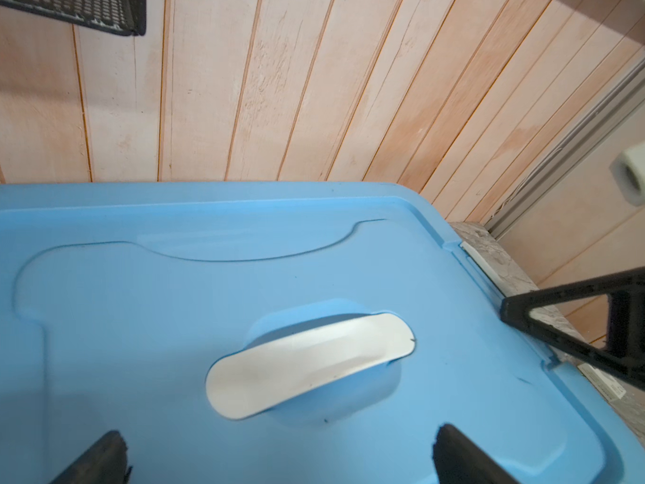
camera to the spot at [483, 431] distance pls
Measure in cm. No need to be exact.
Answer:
about 16 cm
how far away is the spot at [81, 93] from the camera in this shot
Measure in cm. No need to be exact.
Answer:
about 25 cm
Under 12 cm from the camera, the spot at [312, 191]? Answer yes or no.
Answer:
no
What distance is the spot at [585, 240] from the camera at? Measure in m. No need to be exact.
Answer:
about 0.67 m
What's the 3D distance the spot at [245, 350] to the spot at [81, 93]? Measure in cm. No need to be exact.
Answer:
about 27 cm
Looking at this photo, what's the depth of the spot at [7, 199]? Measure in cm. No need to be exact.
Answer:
about 13 cm
